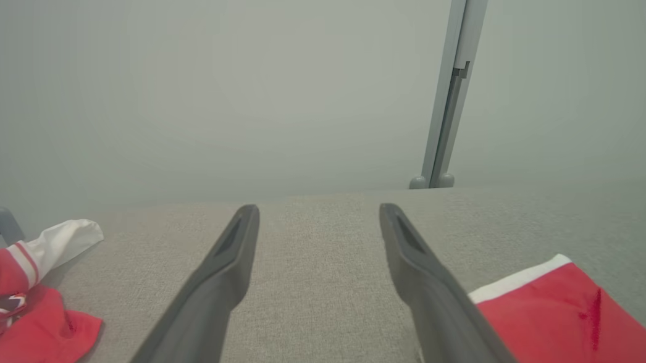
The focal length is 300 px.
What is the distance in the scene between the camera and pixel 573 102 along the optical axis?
0.695m

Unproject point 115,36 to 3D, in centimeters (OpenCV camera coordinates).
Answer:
(-36.2, -25.3, 52.8)

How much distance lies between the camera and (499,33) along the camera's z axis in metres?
0.613

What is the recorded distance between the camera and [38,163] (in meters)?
0.609

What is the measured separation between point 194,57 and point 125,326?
483 millimetres

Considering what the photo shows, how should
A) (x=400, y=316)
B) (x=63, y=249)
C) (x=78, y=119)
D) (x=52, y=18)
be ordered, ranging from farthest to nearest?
(x=78, y=119) > (x=52, y=18) > (x=63, y=249) > (x=400, y=316)

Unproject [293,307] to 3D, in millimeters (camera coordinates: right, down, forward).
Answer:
(-24, 102, 242)

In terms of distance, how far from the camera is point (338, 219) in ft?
1.184

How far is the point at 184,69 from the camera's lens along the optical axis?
0.568m

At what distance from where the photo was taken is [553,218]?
0.353 meters

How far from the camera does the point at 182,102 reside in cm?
59.5

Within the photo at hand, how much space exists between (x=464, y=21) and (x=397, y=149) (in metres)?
0.286

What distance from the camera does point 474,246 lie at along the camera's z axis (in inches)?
12.04

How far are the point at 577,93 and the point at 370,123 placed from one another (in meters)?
0.494

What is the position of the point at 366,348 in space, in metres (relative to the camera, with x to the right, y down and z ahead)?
(0.031, 0.118, 0.209)

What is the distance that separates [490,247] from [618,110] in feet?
2.393

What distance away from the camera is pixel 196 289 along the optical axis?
0.069 meters

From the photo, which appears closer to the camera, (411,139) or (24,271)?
(24,271)

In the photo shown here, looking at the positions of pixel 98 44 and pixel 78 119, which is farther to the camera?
pixel 78 119

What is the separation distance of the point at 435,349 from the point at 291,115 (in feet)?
1.982

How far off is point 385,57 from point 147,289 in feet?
1.834

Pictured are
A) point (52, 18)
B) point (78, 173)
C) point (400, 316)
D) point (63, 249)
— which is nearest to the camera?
point (400, 316)

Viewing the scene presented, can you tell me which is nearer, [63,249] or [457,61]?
[63,249]
